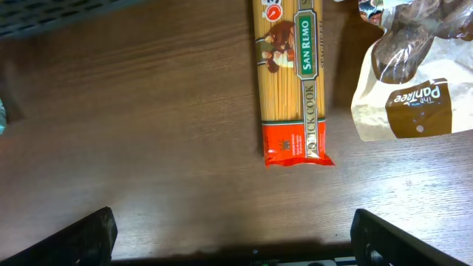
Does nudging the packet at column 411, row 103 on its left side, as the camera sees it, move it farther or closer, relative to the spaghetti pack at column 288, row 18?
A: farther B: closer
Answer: A
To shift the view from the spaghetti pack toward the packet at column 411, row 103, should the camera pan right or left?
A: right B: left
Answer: A
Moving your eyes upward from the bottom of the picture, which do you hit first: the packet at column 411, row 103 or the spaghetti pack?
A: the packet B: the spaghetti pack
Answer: A
